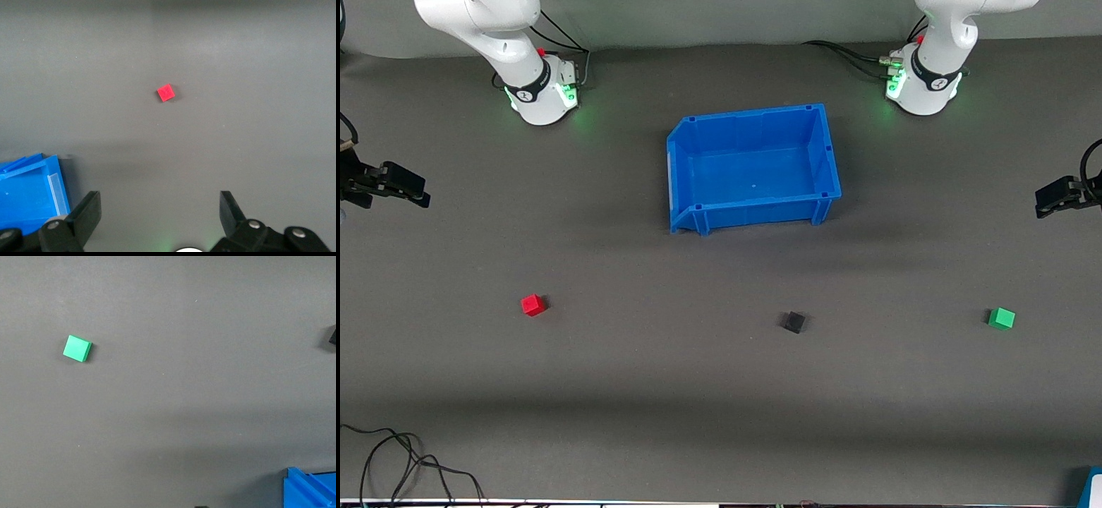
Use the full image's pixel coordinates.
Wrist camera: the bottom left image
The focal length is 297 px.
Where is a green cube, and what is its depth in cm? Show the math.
Pixel: (78, 349)
Endpoints: (66, 345), (89, 353)
Apparent size = sqrt((89 - 66)^2 + (353 - 345)^2) = 24 px
Real size: about 4.1 cm
Distance = focal length * real size / apparent size = 297 * 4.1 / 24 = 50.7 cm
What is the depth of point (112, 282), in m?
0.500
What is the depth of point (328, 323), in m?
0.501
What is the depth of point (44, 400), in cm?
55.5
